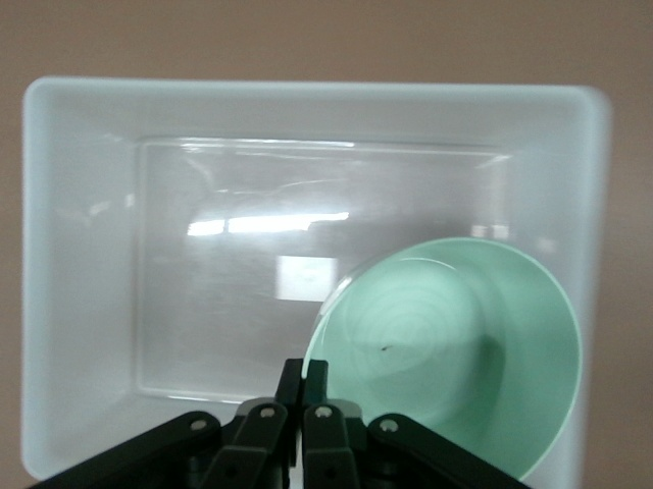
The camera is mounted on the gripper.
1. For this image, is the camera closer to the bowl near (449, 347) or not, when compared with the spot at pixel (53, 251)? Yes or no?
Yes
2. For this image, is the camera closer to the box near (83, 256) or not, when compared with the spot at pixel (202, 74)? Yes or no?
Yes
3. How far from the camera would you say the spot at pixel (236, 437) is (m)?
Approx. 0.106 meters
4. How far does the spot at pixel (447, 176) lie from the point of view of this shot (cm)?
Approx. 31.0 centimeters
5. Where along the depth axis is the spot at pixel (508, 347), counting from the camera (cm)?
Approx. 19.1 centimeters
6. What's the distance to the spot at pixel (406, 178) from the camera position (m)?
Approx. 0.312 meters
